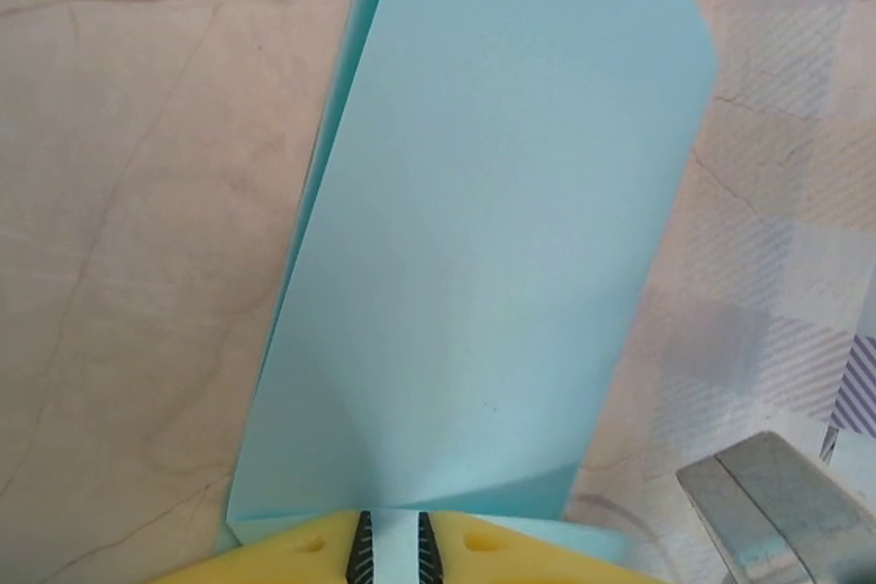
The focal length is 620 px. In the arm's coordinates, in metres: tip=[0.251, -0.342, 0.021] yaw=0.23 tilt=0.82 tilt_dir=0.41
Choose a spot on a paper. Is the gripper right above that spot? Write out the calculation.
Paper: at (531, 83)
Where the gripper would land: (371, 527)
Offset right in the image ≈ 0.035 m
Offset up in the image ≈ 0.066 m
Image right, in the arm's axes = (cos(yaw), sin(yaw)) = (cos(0.23), sin(0.23)) = (0.974, 0.228)
Image up, in the arm's axes = (-sin(yaw), cos(yaw)) = (-0.228, 0.974)
Move = offset right × image right + offset up × image up = 0.035 × (0.974, 0.228) + 0.066 × (-0.228, 0.974) = (0.019, 0.072) m
Target = tip + move = (0.251, -0.342) + (0.019, 0.072) = (0.270, -0.270) m
Length of the move = √(0.019² + 0.072²) = 0.074 m
Lined up (within 0.02 m)? 0.074 ≥ 0.02, so no
